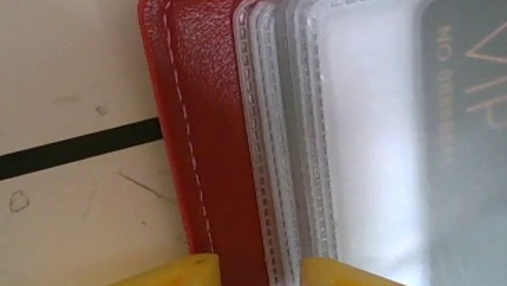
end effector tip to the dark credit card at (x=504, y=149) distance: 0.048 m
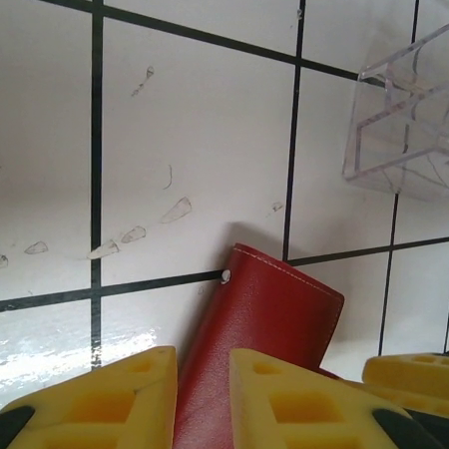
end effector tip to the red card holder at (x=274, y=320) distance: 0.090 m
